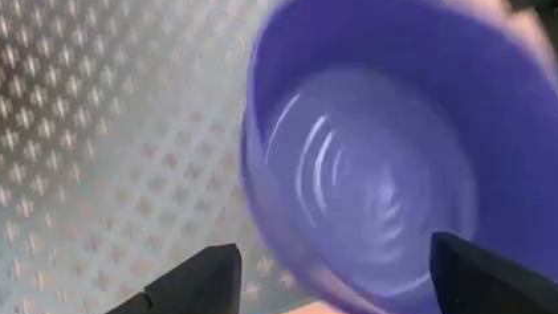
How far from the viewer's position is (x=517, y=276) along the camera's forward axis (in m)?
0.08

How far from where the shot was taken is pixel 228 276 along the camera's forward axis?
0.09m

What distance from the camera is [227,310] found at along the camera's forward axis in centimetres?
9.0

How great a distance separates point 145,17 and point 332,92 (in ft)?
0.45

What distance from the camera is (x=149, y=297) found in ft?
0.24

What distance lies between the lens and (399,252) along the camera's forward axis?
0.18m

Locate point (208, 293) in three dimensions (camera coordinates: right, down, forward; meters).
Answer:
(-0.013, 0.025, 0.079)

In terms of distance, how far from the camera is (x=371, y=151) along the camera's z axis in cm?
19.1

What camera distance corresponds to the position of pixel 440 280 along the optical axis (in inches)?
3.86

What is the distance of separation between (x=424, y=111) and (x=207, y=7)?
0.500ft

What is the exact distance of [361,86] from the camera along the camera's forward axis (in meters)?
0.20

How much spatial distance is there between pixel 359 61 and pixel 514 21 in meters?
0.25

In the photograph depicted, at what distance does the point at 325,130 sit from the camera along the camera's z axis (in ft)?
0.63

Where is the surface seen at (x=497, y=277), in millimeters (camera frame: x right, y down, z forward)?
(40, 22, 75)

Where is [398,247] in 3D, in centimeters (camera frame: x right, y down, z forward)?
(5.1, 3.9, 18.0)

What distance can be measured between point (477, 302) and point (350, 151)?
4.47 inches
